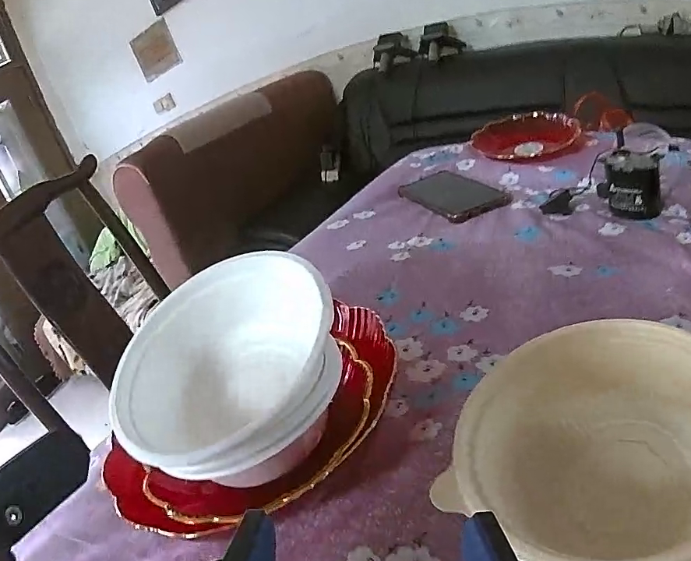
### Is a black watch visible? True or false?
False

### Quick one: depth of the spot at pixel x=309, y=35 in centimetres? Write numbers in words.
One hundred eighty-nine centimetres

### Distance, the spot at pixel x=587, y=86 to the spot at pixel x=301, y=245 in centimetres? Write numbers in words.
One hundred twenty centimetres

